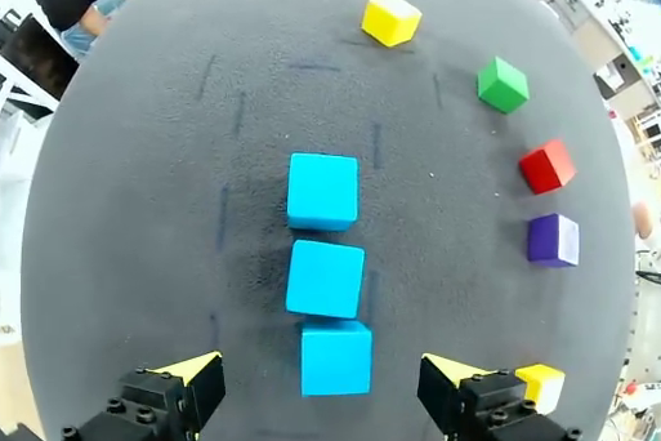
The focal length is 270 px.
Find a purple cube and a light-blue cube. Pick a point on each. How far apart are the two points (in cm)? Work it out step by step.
Purple cube: at (553, 234), depth ≈ 12.6 cm
Light-blue cube: at (324, 185), depth ≈ 11.4 cm
Difference in the image plane ≈ 14.9 cm
Depth difference = 12.6 - 11.4 = 1.2 cm
Total distance = √(difference in the image plane² + depth difference²) = √(14.9² + 1.2²) = 14.9 cm
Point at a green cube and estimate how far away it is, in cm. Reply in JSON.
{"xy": [501, 84], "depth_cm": 12.9}
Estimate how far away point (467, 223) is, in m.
0.148
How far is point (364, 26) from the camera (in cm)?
15.0
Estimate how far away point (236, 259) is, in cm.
14.0
